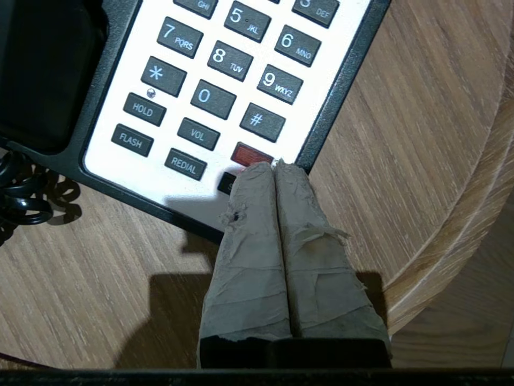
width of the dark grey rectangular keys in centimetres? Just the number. 1.0
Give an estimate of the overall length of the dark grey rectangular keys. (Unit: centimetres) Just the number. 1.4
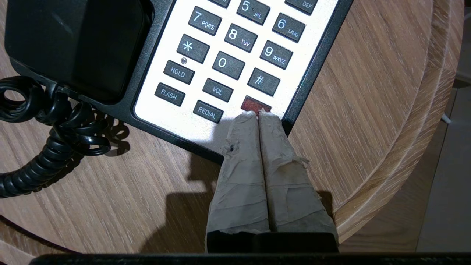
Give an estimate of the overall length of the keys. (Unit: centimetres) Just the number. 1.5
